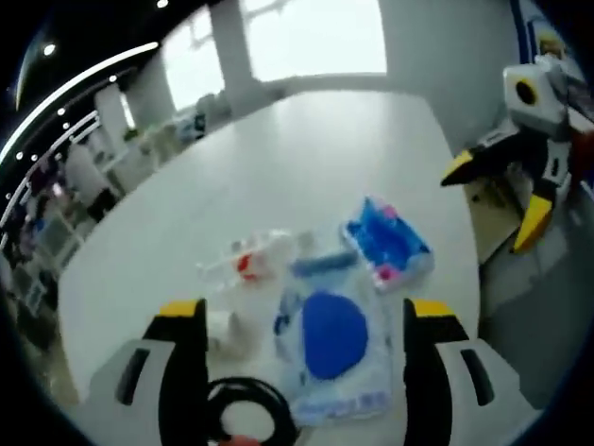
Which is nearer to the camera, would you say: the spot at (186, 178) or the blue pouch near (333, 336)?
blue pouch near (333, 336)

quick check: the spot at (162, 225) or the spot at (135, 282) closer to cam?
spot at (135, 282)

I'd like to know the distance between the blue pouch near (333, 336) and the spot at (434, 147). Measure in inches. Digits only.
23.7

